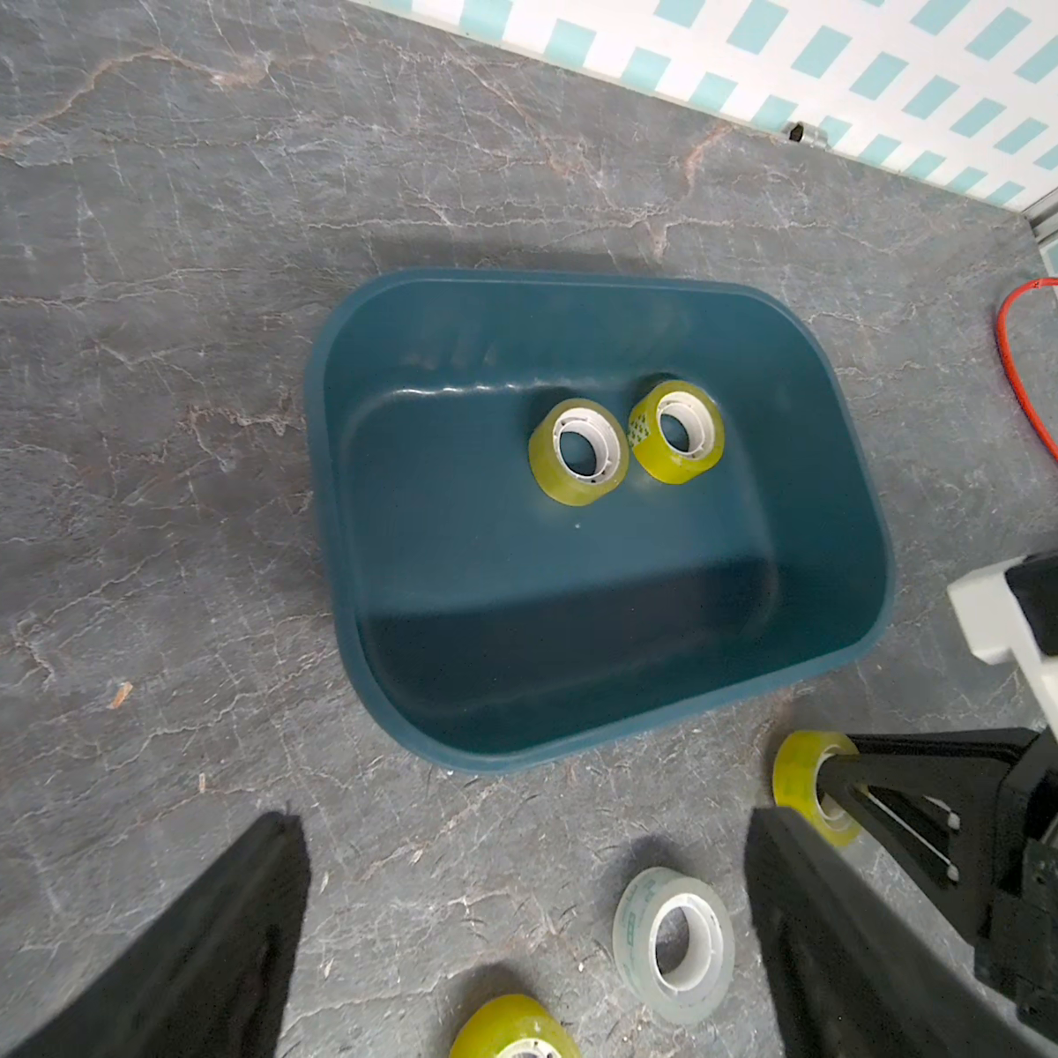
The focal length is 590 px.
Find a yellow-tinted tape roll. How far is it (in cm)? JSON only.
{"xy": [677, 398], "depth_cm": 31.3}
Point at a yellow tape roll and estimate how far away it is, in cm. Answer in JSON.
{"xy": [518, 1016], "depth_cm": 21.1}
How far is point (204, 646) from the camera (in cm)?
21.6
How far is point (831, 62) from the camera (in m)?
0.436
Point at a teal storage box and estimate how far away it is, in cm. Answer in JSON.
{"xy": [541, 626], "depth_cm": 26.4}
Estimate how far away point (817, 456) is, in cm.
29.5
